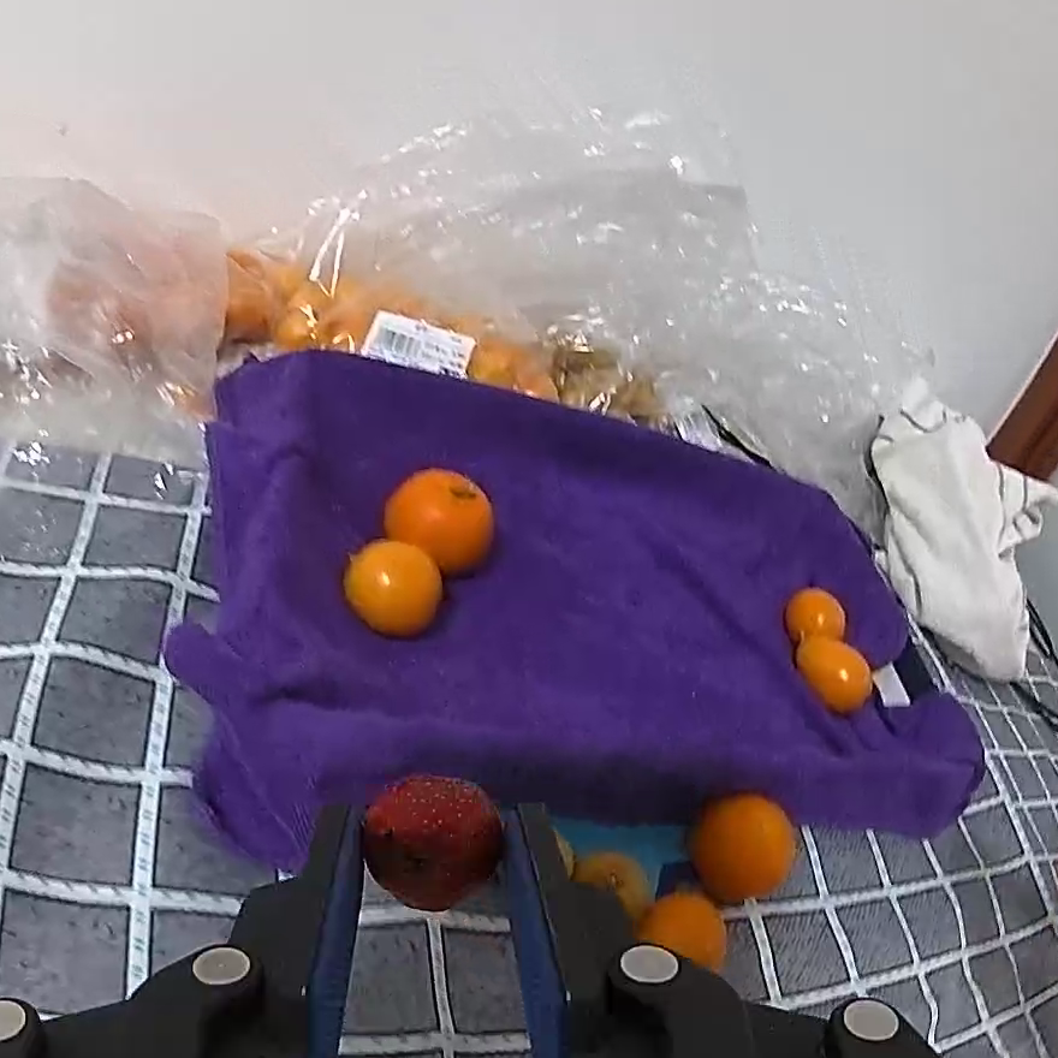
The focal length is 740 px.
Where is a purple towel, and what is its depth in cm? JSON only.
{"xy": [612, 673], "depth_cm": 29.3}
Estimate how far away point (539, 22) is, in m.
0.326
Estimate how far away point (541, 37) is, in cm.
33.5
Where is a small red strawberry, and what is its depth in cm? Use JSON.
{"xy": [432, 836], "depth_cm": 11.2}
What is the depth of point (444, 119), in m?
0.372
